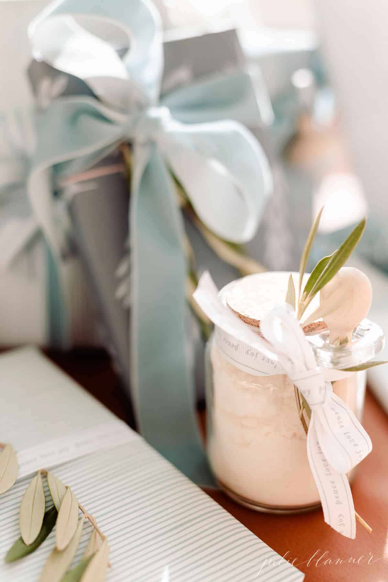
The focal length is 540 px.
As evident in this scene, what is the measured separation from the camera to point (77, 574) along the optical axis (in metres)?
0.27

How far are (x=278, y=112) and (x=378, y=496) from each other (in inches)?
20.6

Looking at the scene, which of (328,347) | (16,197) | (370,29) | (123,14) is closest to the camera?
(328,347)

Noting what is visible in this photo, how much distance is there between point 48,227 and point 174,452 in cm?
22

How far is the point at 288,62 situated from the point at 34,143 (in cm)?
36

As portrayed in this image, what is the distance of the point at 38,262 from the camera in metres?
0.54

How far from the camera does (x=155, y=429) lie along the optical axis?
18.2 inches

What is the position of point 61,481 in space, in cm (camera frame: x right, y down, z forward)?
(-8, 12, 33)

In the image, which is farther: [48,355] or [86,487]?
[48,355]

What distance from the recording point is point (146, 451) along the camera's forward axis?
38cm

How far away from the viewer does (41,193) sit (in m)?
0.47

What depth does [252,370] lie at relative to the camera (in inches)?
12.3

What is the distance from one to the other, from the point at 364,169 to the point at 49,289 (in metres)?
0.40

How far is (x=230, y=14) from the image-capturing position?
2.54ft

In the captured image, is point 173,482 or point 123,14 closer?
point 173,482

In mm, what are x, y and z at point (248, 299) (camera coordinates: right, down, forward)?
(35, 5, 342)

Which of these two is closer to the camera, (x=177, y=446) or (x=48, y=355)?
(x=177, y=446)

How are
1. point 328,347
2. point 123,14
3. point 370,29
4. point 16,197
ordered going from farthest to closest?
1. point 370,29
2. point 16,197
3. point 123,14
4. point 328,347

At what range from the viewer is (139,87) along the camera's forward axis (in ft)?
1.45

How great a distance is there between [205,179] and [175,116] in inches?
2.7

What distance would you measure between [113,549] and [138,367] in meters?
0.18

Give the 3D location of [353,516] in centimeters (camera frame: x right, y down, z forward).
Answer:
(9, 13, 30)

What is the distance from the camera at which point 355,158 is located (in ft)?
2.26
